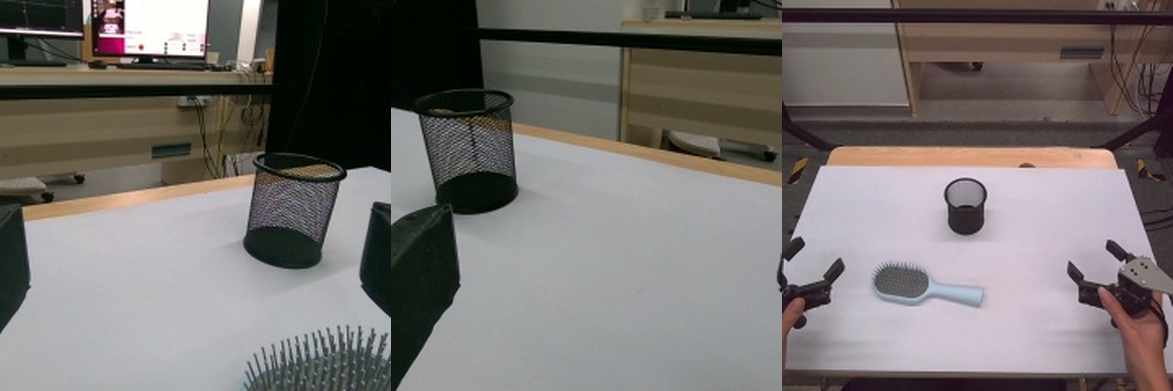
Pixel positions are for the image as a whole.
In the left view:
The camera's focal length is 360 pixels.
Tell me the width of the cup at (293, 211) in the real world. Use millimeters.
79 mm
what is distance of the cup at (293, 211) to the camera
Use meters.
0.34 m
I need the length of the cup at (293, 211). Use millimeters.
127 mm
